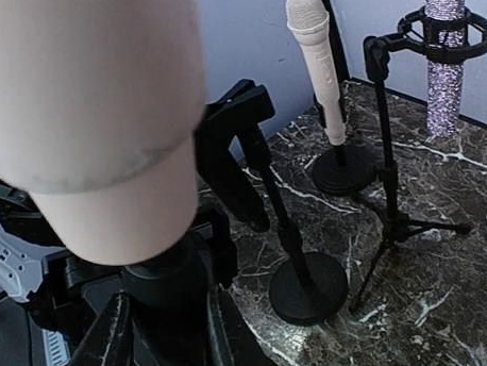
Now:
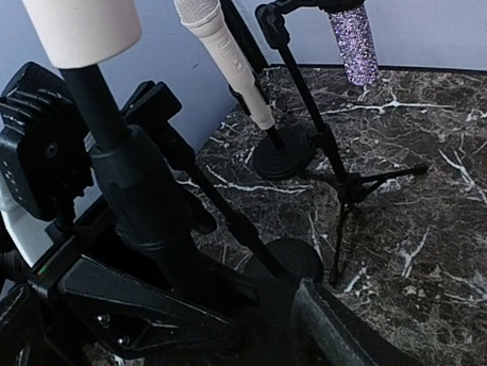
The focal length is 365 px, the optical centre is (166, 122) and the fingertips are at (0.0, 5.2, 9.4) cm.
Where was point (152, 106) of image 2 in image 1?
[248, 107]
